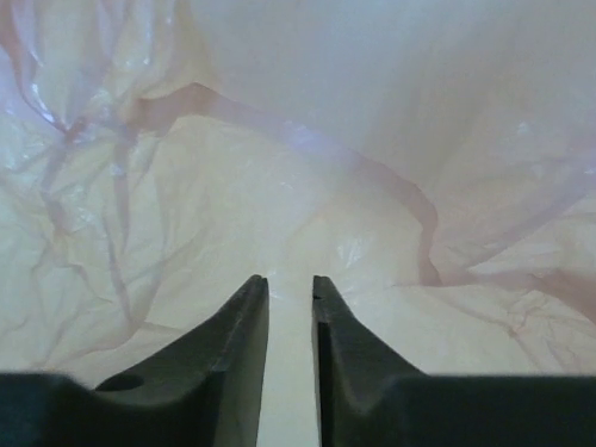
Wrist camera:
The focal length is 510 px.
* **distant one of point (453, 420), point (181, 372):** point (181, 372)
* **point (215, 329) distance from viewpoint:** 10 centimeters
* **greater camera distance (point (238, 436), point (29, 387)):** point (238, 436)
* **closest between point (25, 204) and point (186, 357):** point (186, 357)
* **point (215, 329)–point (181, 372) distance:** 2 centimeters
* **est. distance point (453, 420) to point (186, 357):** 6 centimeters
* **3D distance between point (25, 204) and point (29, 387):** 13 centimeters
